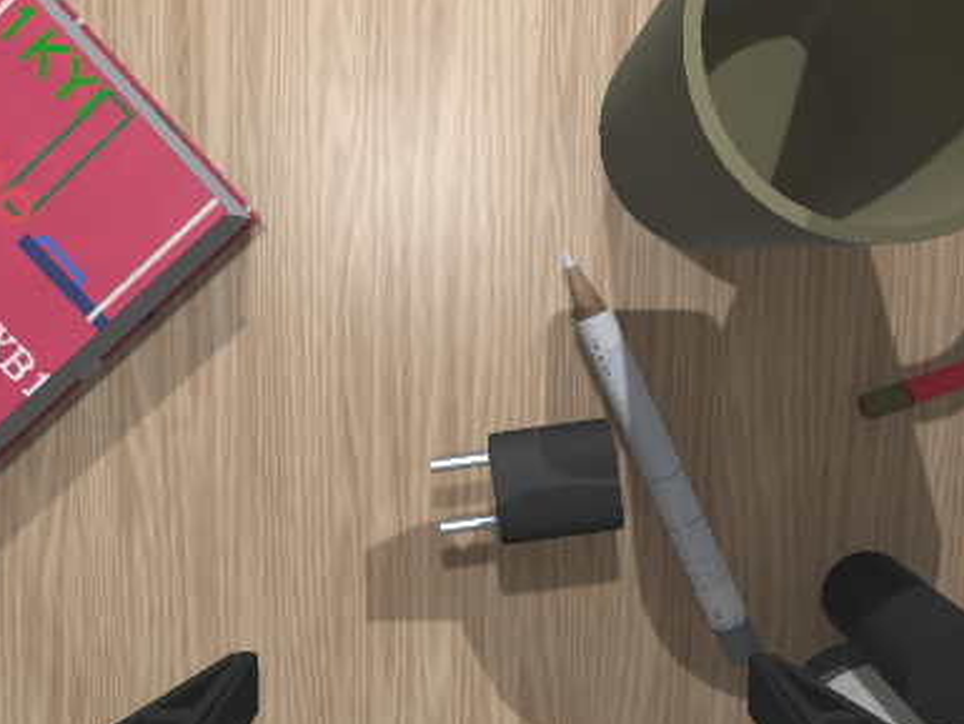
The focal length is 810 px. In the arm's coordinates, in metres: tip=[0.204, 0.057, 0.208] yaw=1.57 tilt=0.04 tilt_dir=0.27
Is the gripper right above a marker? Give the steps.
Marker: at (662, 469)
Going straight down, the gripper lands at: (497, 464)
Error right in the picture ≈ 0.049 m
Error up in the picture ≈ -0.005 m
Picture right, in the arm's axes = (cos(yaw), sin(yaw)) = (cos(1.57), sin(1.57)) = (0.001, 1.000)
Picture up, in the arm's axes = (-sin(yaw), cos(yaw)) = (-1.000, 0.001)
Move = error right × picture right + error up × picture up = 0.049 × (0.001, 1.000) + (-0.005) × (-1.000, 0.001) = (0.005, 0.049) m
Target = tip + move = (0.204, 0.057) + (0.005, 0.049) = (0.209, 0.106) m
Length of the move = √(0.005² + 0.049²) = 0.049 m
Lined up (within 0.02 m)? 0.049 ≥ 0.02, so no
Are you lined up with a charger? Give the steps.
Charger: at (547, 482)
Going straight down, the gripper lands at: (497, 464)
Error right in the picture ≈ 0.014 m
Error up in the picture ≈ -0.005 m
Picture right, in the arm's axes = (cos(yaw), sin(yaw)) = (cos(1.57), sin(1.57)) = (0.001, 1.000)
Picture up, in the arm's axes = (-sin(yaw), cos(yaw)) = (-1.000, 0.001)
Move = error right × picture right + error up × picture up = 0.014 × (0.001, 1.000) + (-0.005) × (-1.000, 0.001) = (0.005, 0.014) m
Target = tip + move = (0.204, 0.057) + (0.005, 0.014) = (0.209, 0.071) m
Length of the move = √(0.005² + 0.014²) = 0.015 m
Lined up (within 0.02 m)? 0.015 < 0.02, so yes
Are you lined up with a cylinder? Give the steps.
Cylinder: at (922, 645)
Going straight down, the gripper lands at: (497, 464)
Error right in the picture ≈ 0.105 m
Error up in the picture ≈ -0.038 m
Picture right, in the arm's axes = (cos(yaw), sin(yaw)) = (cos(1.57), sin(1.57)) = (0.001, 1.000)
Picture up, in the arm's axes = (-sin(yaw), cos(yaw)) = (-1.000, 0.001)
Move = error right × picture right + error up × picture up = 0.105 × (0.001, 1.000) + (-0.038) × (-1.000, 0.001) = (0.038, 0.105) m
Target = tip + move = (0.204, 0.057) + (0.038, 0.105) = (0.242, 0.162) m
Length of the move = √(0.038² + 0.105²) = 0.112 m
Lined up (within 0.02 m)? 0.112 ≥ 0.02, so no
